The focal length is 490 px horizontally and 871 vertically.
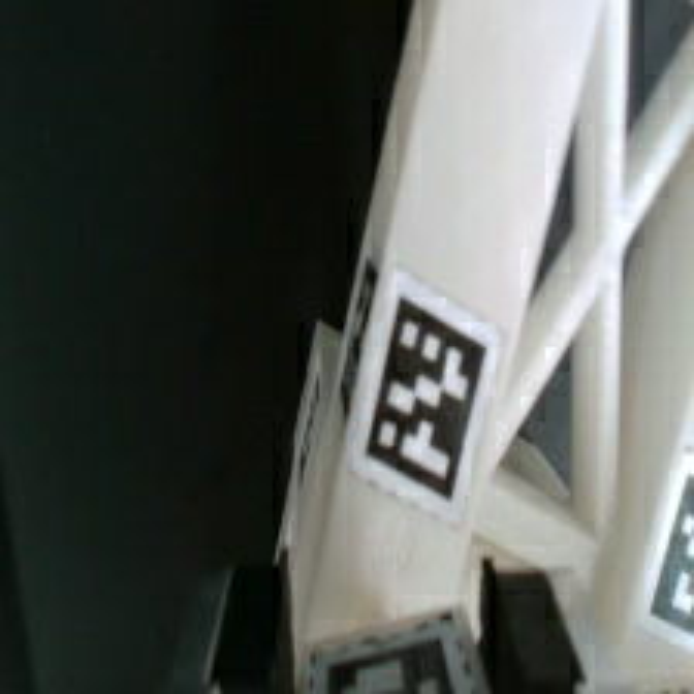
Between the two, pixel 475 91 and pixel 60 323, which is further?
pixel 60 323

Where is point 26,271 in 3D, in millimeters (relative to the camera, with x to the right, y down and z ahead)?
(-122, -15, 184)

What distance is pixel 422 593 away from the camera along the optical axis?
105 mm

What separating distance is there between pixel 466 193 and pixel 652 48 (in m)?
0.148

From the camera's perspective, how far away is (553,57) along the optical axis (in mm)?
94

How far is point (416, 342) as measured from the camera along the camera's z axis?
98 mm

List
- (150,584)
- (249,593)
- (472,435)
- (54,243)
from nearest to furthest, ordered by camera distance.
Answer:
1. (249,593)
2. (472,435)
3. (54,243)
4. (150,584)

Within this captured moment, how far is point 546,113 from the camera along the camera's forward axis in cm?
9.5

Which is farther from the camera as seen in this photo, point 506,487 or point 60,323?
point 60,323

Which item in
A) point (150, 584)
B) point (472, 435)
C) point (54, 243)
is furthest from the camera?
point (150, 584)

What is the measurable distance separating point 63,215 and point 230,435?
0.253 ft

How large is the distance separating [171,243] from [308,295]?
5.3 centimetres

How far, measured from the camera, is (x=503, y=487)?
118mm

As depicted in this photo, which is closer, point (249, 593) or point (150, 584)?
point (249, 593)

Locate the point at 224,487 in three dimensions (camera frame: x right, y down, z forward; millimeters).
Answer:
(-53, 34, 204)

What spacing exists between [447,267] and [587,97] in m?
0.041

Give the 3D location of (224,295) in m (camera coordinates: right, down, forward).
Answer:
(-0.050, -0.010, 0.193)

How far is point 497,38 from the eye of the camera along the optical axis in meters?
0.093

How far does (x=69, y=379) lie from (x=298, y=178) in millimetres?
100

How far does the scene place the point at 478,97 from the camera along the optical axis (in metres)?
0.094

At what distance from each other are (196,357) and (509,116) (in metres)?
0.139

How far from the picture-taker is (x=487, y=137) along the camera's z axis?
95mm

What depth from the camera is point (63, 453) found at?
19.5cm
